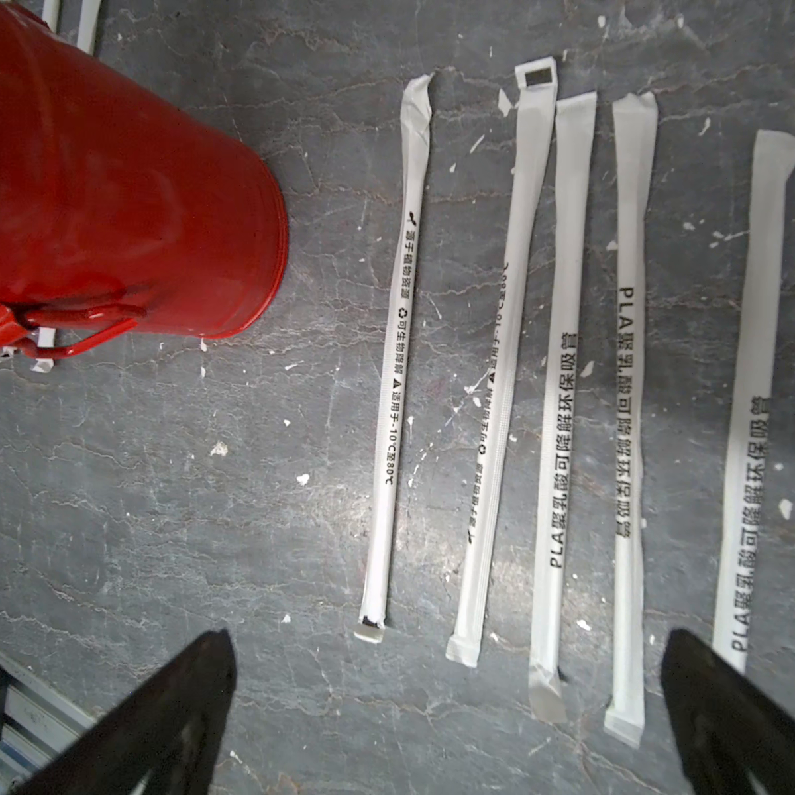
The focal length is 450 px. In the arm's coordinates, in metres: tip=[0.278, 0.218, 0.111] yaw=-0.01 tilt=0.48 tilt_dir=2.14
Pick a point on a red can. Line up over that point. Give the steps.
Red can: pixel (95, 213)
Spot straight below the gripper: (522, 508)
Gap right in the image ~ -0.115 m
Gap up in the image ~ 0.099 m
Image right, in the arm's axes = (cos(yaw), sin(yaw)) = (cos(-0.01), sin(-0.01)) = (1.000, -0.010)
Image up, in the arm's axes = (-sin(yaw), cos(yaw)) = (0.010, 1.000)
Move = gap right * image right + gap up * image up = -0.115 * (1.000, -0.010) + 0.099 * (0.010, 1.000) = (-0.114, 0.100) m
Goal = tip + move = (0.278, 0.218) + (-0.114, 0.100) = (0.164, 0.318) m
Distance to move = sqrt((-0.114)**2 + 0.100**2) = 0.152 m
Lined up already (within 0.02 m)? 0.152 >= 0.02, so no
